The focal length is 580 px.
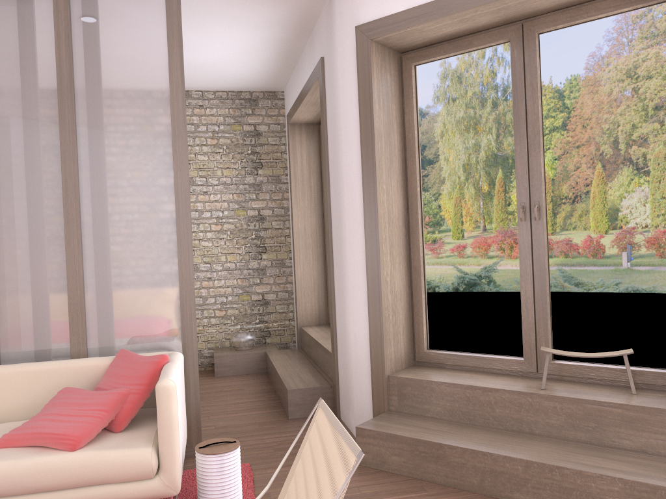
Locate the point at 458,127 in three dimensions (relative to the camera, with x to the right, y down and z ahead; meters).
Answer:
(0.86, -0.84, 3.95)

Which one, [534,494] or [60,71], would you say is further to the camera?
[60,71]

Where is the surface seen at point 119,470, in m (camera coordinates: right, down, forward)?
(-1.03, 1.07, 2.79)

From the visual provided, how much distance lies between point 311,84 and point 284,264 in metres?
2.51

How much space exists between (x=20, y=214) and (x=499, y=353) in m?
3.25

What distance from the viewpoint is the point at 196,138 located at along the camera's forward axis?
6663 mm

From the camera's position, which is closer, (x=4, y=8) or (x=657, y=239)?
(x=657, y=239)

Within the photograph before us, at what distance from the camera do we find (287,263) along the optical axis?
688 cm

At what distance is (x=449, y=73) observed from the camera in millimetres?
3971

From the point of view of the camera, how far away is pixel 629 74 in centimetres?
330

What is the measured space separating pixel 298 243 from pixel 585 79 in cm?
369

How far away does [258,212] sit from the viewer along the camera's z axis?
681 cm

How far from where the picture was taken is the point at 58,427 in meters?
2.89

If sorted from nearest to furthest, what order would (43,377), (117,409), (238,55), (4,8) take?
(117,409)
(43,377)
(4,8)
(238,55)

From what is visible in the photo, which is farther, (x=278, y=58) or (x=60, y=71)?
(x=278, y=58)

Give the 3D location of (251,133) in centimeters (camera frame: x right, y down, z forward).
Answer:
(-96, -137, 680)

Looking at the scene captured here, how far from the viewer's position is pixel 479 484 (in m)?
3.12

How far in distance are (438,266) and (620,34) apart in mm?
1802

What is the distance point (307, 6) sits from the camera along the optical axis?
4463 mm

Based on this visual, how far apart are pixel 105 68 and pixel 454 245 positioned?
8.58ft

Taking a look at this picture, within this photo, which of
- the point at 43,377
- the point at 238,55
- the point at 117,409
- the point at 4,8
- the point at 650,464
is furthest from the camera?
the point at 238,55

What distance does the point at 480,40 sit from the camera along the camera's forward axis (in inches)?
150

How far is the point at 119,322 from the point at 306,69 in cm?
289
